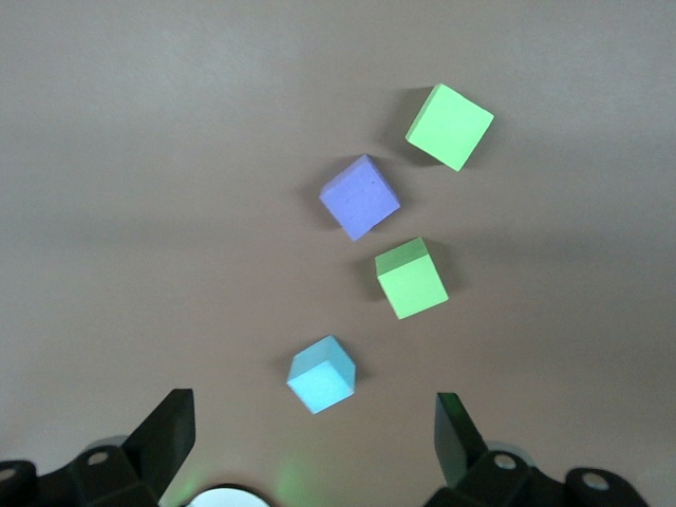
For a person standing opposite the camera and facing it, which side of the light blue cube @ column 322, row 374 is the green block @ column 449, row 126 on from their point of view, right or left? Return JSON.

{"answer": "left"}

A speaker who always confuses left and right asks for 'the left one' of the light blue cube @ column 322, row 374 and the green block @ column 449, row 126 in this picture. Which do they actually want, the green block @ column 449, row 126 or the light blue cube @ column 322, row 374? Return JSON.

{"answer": "the green block"}

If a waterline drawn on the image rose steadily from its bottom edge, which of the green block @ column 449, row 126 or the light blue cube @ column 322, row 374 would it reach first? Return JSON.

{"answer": "the light blue cube"}

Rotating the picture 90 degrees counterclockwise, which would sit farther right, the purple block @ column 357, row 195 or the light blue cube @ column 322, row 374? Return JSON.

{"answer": "the light blue cube"}

